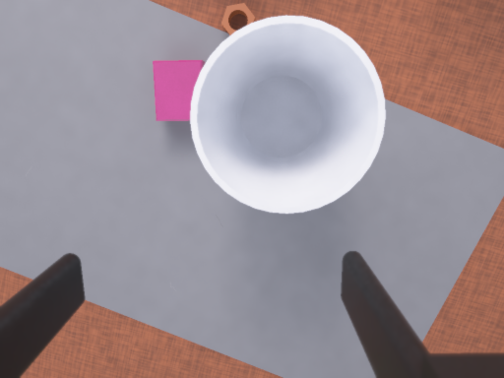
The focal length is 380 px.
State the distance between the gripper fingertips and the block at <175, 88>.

Around 15.5 centimeters, I'd say.

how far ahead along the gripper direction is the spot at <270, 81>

About 14.9 centimeters.

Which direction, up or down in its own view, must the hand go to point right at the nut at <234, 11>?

Up from the camera's view.

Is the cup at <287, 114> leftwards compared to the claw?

no

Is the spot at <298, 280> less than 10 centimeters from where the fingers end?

no

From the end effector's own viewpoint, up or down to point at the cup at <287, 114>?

Move the hand up.

